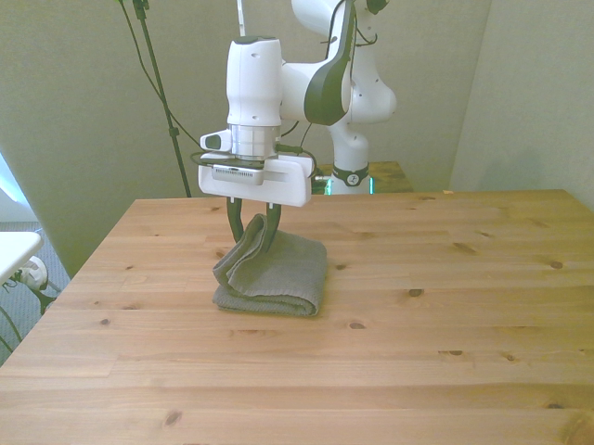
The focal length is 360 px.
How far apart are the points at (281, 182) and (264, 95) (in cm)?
13.5
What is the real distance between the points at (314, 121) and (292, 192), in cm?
13.0
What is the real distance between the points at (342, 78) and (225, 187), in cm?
26.3
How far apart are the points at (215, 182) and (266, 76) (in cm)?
20.0
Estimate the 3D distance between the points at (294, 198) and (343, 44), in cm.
27.3
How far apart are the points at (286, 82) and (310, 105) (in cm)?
5.6
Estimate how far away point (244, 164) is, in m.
0.608
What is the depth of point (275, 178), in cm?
59.6
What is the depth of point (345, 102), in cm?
59.9
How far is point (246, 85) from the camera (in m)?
0.535
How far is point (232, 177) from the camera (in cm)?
62.0
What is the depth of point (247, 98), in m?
0.543
